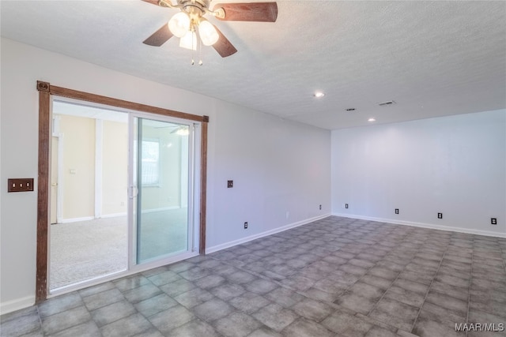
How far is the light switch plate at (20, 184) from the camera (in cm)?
227.1
